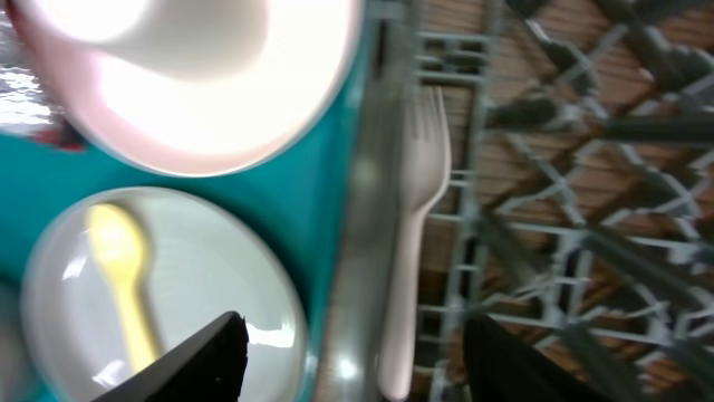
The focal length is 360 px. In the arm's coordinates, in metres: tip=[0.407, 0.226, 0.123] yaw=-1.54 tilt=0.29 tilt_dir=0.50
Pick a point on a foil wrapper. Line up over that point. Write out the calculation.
Foil wrapper: pixel (30, 116)
Where the gripper would land: (382, 225)
Error right in the image ~ -0.198 m
Error up in the image ~ 0.062 m
Image right, in the arm's axes = (cos(yaw), sin(yaw)) = (cos(-1.54), sin(-1.54)) = (0.031, -1.000)
Image up, in the arm's axes = (-sin(yaw), cos(yaw)) = (1.000, 0.031)
Move = error right * image right + error up * image up = -0.198 * (0.031, -1.000) + 0.062 * (1.000, 0.031) = (0.056, 0.200) m
Goal = tip + move = (0.407, 0.226) + (0.056, 0.200) = (0.463, 0.426) m
Distance to move = sqrt(0.056**2 + 0.200**2) = 0.208 m
Lined up before the move (within 0.02 m)? 0.208 >= 0.02, so no
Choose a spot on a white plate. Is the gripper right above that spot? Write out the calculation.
White plate: pixel (216, 274)
Where the gripper would land: (382, 225)
Error right in the image ~ -0.106 m
Error up in the image ~ -0.037 m
Image right, in the arm's axes = (cos(yaw), sin(yaw)) = (cos(-1.54), sin(-1.54)) = (0.031, -1.000)
Image up, in the arm's axes = (-sin(yaw), cos(yaw)) = (1.000, 0.031)
Move = error right * image right + error up * image up = -0.106 * (0.031, -1.000) + (-0.037) * (1.000, 0.031) = (-0.040, 0.105) m
Goal = tip + move = (0.407, 0.226) + (-0.040, 0.105) = (0.367, 0.331) m
Distance to move = sqrt((-0.040)**2 + 0.105**2) = 0.112 m
Lined up (within 0.02 m)? 0.112 >= 0.02, so no
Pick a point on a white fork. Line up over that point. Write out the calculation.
White fork: pixel (395, 363)
Where the gripper would land: (382, 225)
Error right in the image ~ 0.010 m
Error up in the image ~ -0.062 m
Image right, in the arm's axes = (cos(yaw), sin(yaw)) = (cos(-1.54), sin(-1.54)) = (0.031, -1.000)
Image up, in the arm's axes = (-sin(yaw), cos(yaw)) = (1.000, 0.031)
Move = error right * image right + error up * image up = 0.010 * (0.031, -1.000) + (-0.062) * (1.000, 0.031) = (-0.062, -0.012) m
Goal = tip + move = (0.407, 0.226) + (-0.062, -0.012) = (0.345, 0.214) m
Distance to move = sqrt((-0.062)**2 + (-0.012)**2) = 0.063 m
Lined up before the move (within 0.02 m)? 0.063 >= 0.02, so no
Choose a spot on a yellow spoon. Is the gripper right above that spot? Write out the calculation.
Yellow spoon: pixel (117, 240)
Where the gripper would land: (382, 225)
Error right in the image ~ -0.169 m
Error up in the image ~ -0.015 m
Image right, in the arm's axes = (cos(yaw), sin(yaw)) = (cos(-1.54), sin(-1.54)) = (0.031, -1.000)
Image up, in the arm's axes = (-sin(yaw), cos(yaw)) = (1.000, 0.031)
Move = error right * image right + error up * image up = -0.169 * (0.031, -1.000) + (-0.015) * (1.000, 0.031) = (-0.020, 0.169) m
Goal = tip + move = (0.407, 0.226) + (-0.020, 0.169) = (0.387, 0.395) m
Distance to move = sqrt((-0.020)**2 + 0.169**2) = 0.170 m
Lined up (within 0.02 m)? 0.170 >= 0.02, so no
